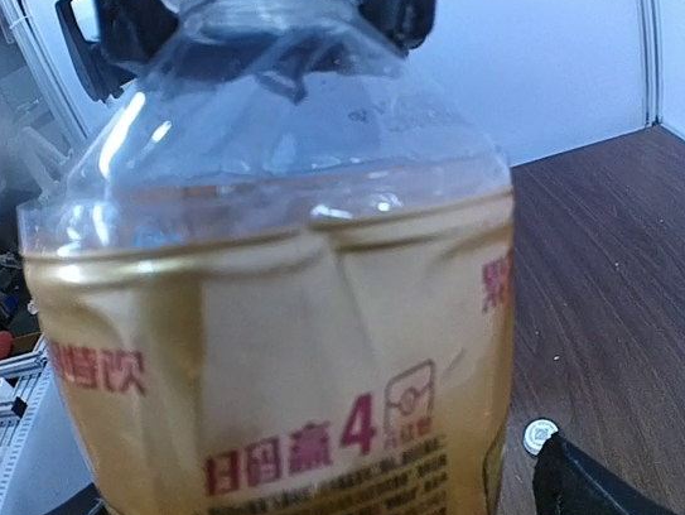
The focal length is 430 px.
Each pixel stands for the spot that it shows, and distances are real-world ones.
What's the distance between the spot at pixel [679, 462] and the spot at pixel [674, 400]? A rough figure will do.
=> 6 cm
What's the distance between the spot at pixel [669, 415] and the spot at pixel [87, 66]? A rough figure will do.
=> 65 cm
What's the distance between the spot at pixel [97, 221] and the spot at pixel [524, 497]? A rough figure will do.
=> 36 cm
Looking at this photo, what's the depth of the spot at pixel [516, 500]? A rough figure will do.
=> 29 cm
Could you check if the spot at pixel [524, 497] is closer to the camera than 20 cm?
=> no
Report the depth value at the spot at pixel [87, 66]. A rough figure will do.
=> 35 cm
